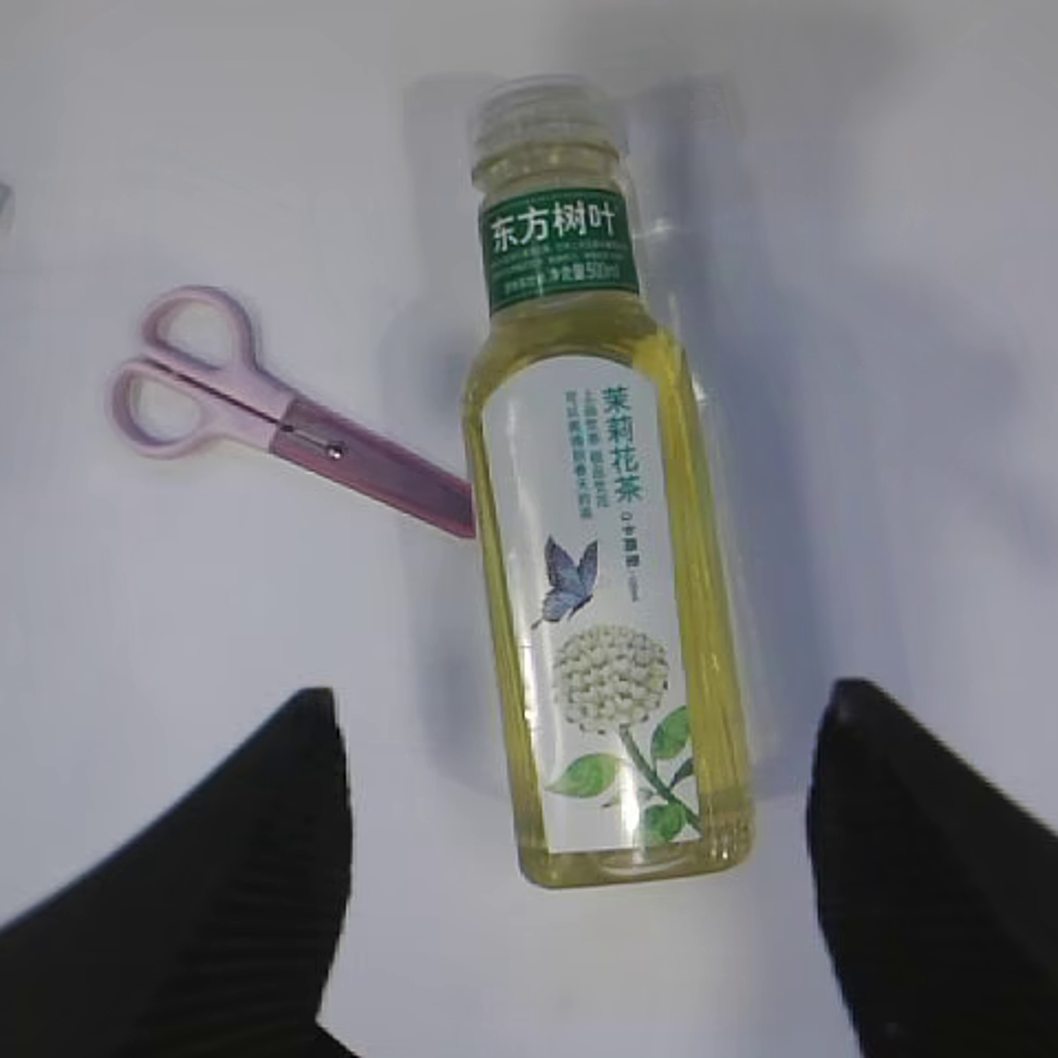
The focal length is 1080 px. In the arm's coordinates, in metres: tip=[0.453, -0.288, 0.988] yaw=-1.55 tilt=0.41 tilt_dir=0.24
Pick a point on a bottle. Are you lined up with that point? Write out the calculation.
Bottle: at (591, 505)
Going straight down, the gripper lands at: (616, 579)
Error right in the image ≈ -0.007 m
Error up in the image ≈ 0.017 m
Image right, in the arm's axes = (cos(yaw), sin(yaw)) = (cos(-1.55), sin(-1.55)) = (0.021, -1.000)
Image up, in the arm's axes = (-sin(yaw), cos(yaw)) = (1.000, 0.021)
Move = error right × image right + error up × image up = -0.007 × (0.021, -1.000) + 0.017 × (1.000, 0.021) = (0.017, 0.007) m
Target = tip + move = (0.453, -0.288) + (0.017, 0.007) = (0.470, -0.281) m
Distance to move = √(0.017² + 0.007²) = 0.018 m
Lined up (within 0.02 m)? 0.018 < 0.02, so yes
